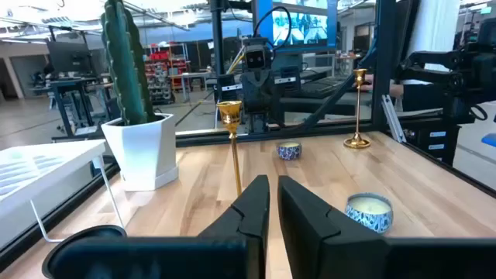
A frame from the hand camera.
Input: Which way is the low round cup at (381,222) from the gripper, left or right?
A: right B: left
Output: A
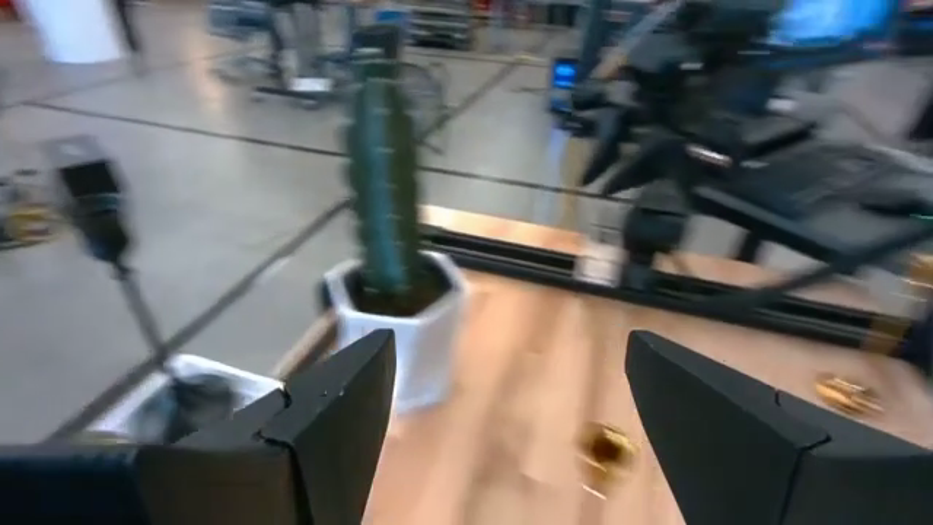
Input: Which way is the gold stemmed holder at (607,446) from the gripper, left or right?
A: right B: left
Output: A
